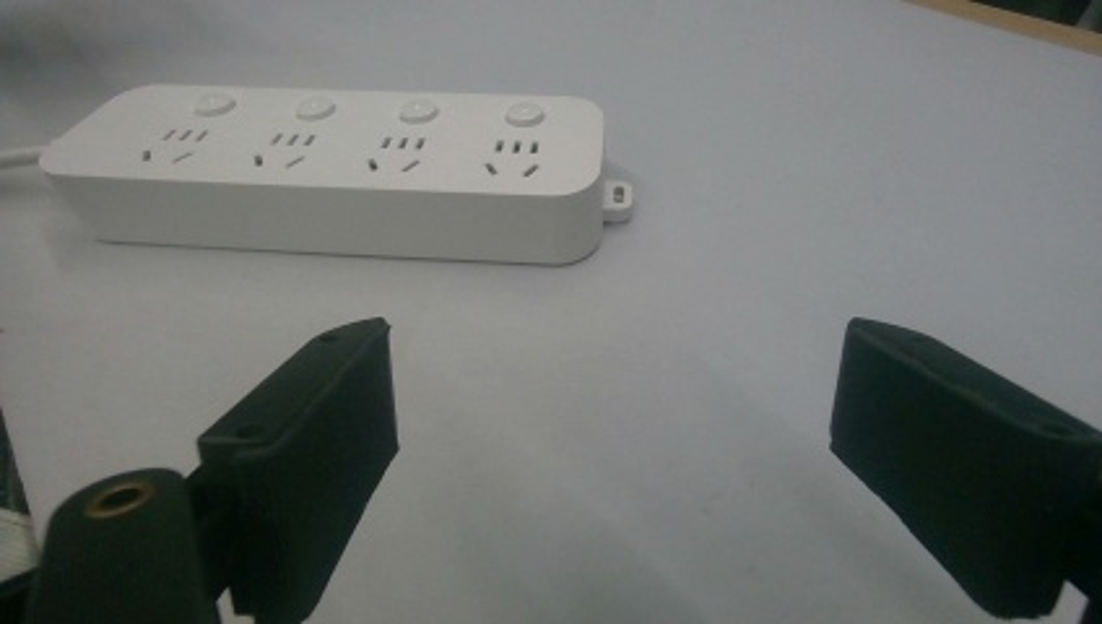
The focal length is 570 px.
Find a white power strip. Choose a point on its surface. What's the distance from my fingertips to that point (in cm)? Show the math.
Where the fingertips would meet: pixel (594, 344), depth ≈ 11.2 cm
White power strip: pixel (448, 175), depth ≈ 19.2 cm
Forward = object depth - fingertip depth = 19.2 - 11.2 = 8.0 cm
Right of the fingertips ≈ -4.3 cm
Down from the fingertips ≈ -5.3 cm
Distance = √(forward² + right² + down²) = √(8.0² + (-4.3)² + (-5.3)²) = 10.5 cm
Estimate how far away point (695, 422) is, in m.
0.164
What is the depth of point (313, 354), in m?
0.082
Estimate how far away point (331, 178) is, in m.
0.192
